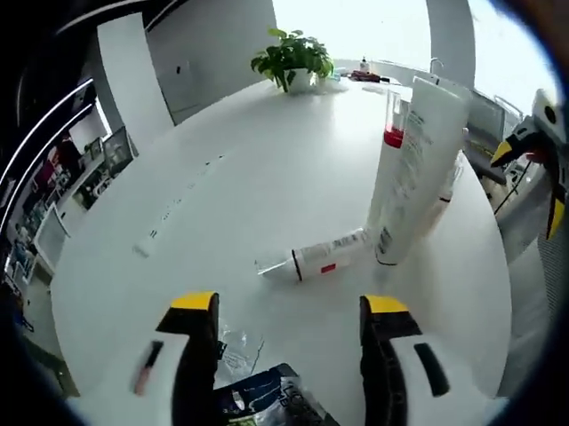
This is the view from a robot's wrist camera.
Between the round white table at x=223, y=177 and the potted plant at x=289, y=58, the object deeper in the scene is the potted plant.
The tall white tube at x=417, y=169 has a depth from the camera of 8.7 cm.
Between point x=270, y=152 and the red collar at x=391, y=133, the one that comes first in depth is the red collar at x=391, y=133.
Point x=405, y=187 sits 10.2 cm from the camera.
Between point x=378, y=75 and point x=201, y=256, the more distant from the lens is point x=378, y=75.
